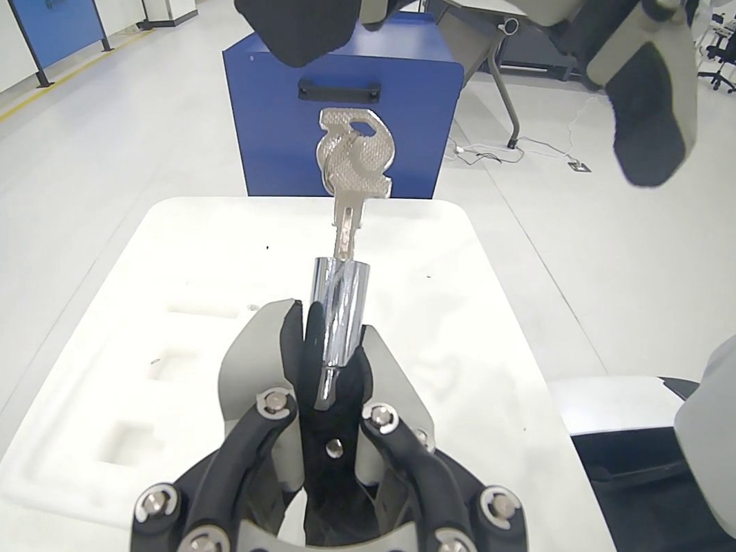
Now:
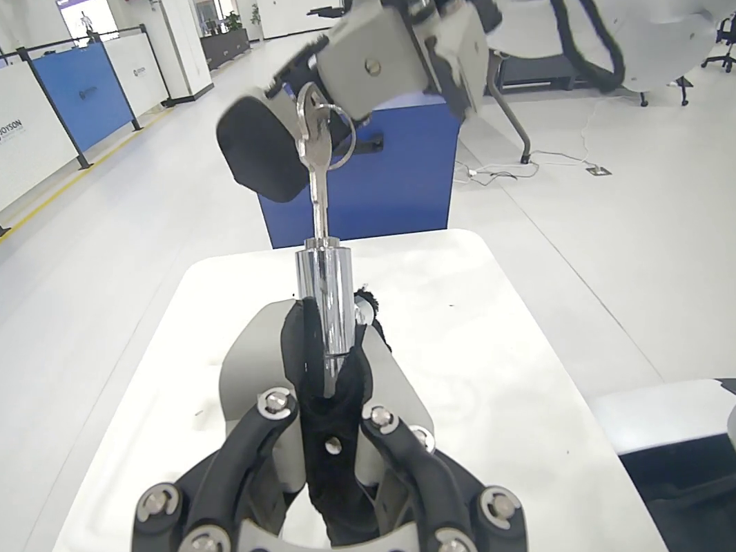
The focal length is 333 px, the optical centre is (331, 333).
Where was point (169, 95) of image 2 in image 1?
[146, 17]
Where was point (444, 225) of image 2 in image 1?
[430, 195]
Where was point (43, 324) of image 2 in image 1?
out of view
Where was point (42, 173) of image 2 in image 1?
out of view
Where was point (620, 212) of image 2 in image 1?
[593, 210]
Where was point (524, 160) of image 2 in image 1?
[511, 145]
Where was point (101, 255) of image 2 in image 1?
[55, 185]
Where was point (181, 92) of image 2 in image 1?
[161, 15]
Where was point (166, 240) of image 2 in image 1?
[130, 177]
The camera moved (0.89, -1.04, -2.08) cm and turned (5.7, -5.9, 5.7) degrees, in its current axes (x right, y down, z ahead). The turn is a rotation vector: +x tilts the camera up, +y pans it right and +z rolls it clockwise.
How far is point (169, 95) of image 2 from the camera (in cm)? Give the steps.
Match in image 1: (146, 17)
Lens distortion: too large to triangulate
Depth ~ 522.2 cm
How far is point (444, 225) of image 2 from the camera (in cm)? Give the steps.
Match in image 1: (430, 195)
Lens distortion: small
Corrected for the turn = (430, 195) rotated by (-5.7, 5.9, -5.7) degrees = (451, 218)
Parallax in x = 451 - 444 = 7 px, too small to triangulate
Depth ~ 71.2 cm
